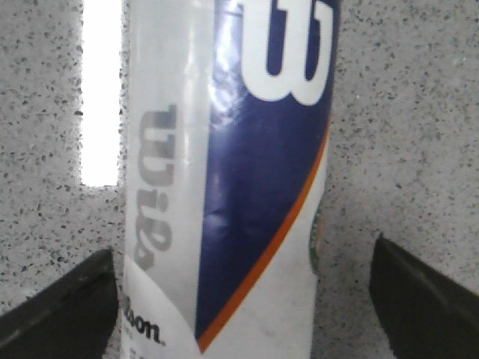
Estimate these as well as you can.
- How far is the can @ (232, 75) from my fingertips?
- 6.4 cm.
